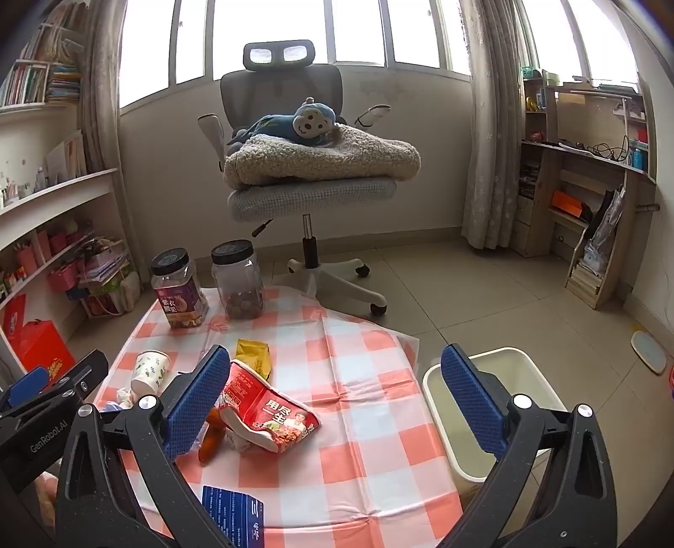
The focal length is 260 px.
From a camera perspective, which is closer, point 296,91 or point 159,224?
point 296,91

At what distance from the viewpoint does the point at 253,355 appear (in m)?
0.45

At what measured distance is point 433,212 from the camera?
4.968 feet

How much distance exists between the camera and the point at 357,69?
1070 millimetres

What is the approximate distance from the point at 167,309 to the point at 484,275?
1.34 m

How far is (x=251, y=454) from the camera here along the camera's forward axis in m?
0.28

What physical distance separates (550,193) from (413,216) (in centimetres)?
94.8

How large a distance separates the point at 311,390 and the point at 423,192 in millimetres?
1382

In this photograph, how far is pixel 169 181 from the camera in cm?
115.3

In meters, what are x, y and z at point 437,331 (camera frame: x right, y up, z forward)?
(0.360, -0.201, 0.867)

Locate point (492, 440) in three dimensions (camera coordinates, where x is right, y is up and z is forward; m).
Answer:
(0.051, -0.054, 0.060)

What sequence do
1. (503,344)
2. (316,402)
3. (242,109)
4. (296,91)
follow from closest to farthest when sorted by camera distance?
(316,402)
(503,344)
(242,109)
(296,91)

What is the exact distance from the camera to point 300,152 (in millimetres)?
590

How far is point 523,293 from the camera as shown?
3.320 feet

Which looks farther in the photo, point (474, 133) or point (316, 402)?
point (474, 133)

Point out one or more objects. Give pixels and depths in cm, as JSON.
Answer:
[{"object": "red bag", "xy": [269, 412], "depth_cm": 30.3}, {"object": "cream bin", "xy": [455, 425], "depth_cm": 47.3}]

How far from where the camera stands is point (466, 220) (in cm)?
141.3

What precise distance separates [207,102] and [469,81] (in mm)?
1556
